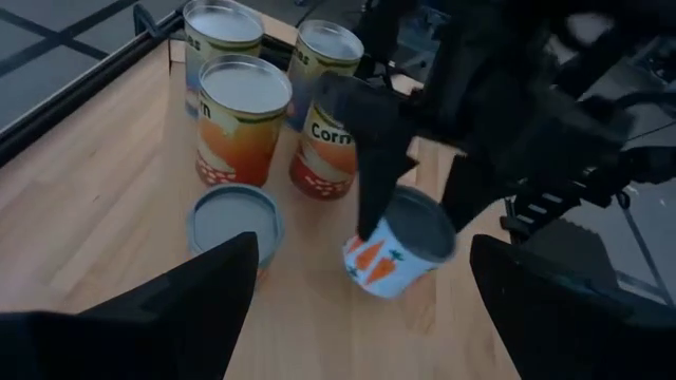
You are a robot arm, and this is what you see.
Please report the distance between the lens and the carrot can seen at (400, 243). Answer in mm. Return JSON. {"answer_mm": 219}
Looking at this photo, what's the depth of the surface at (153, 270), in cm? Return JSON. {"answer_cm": 24.3}
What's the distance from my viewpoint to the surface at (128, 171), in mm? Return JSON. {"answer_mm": 454}
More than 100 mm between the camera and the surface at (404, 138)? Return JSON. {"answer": true}
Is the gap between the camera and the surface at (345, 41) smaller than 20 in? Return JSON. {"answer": true}
